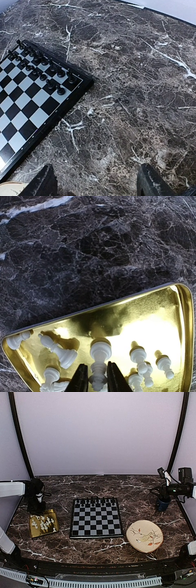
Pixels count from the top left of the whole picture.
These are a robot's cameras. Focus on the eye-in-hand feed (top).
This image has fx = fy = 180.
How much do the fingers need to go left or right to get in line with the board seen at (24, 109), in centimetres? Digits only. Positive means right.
-15
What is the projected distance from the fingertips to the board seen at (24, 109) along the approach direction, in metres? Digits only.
0.22
